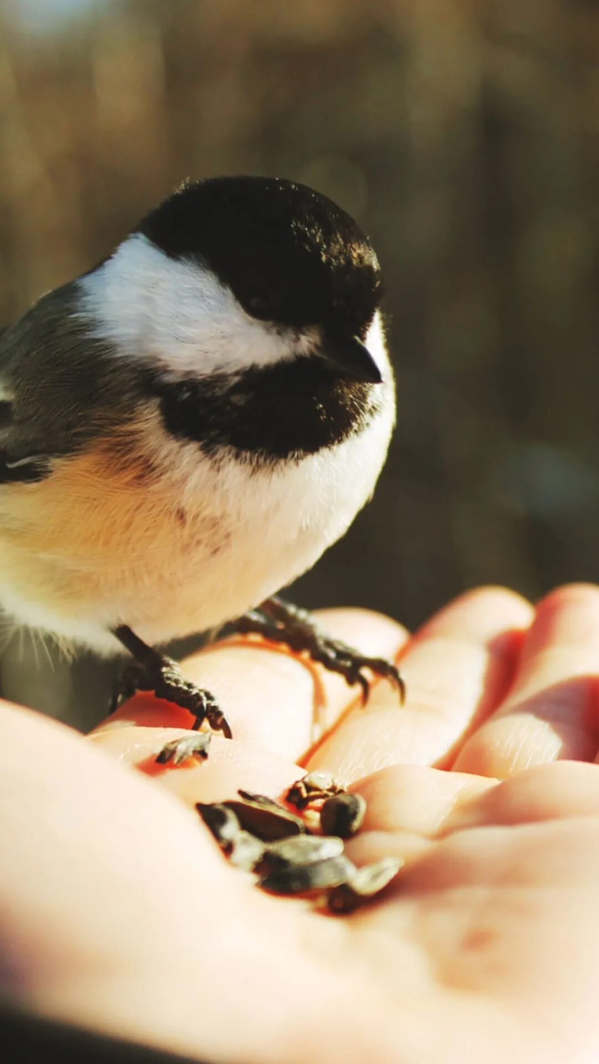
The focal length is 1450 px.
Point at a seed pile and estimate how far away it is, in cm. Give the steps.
Pixel: (300, 843)
Edge pixels: (198, 802), (392, 877)
Size in the image = sqrt((392 - 198)^2 + (877 - 802)^2) = 208 px
Real size ≈ 2.1 cm
Depth = focal length * real size / size in the image = 1450 * 2.1 / 208 = 14.6 cm
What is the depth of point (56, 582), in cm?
18.6
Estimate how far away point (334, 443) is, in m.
0.18
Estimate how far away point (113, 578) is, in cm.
18.1
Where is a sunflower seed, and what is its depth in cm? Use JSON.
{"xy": [309, 877], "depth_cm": 14.0}
